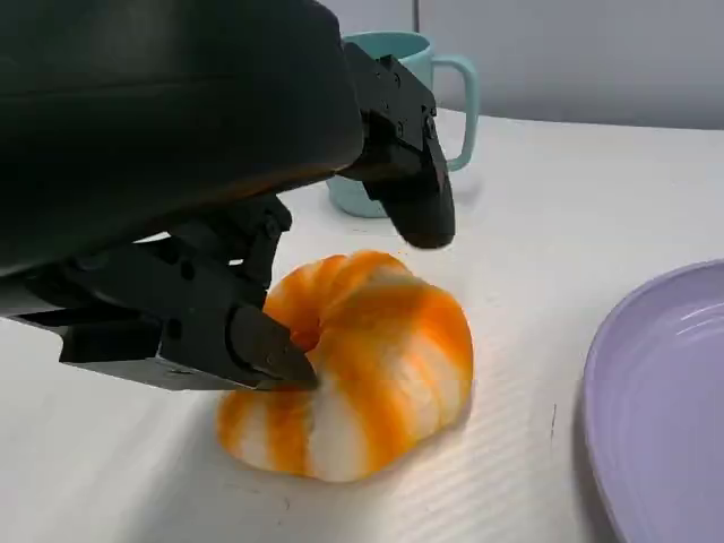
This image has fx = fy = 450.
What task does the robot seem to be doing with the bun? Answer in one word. Grasping
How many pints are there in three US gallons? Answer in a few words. 24 US pints
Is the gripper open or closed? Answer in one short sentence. The gripper is open.
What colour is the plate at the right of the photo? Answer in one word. Purple
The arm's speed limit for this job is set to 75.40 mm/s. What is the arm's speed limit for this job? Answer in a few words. 75.40 mm/s
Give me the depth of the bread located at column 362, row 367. I'd estimate 0.151 metres.
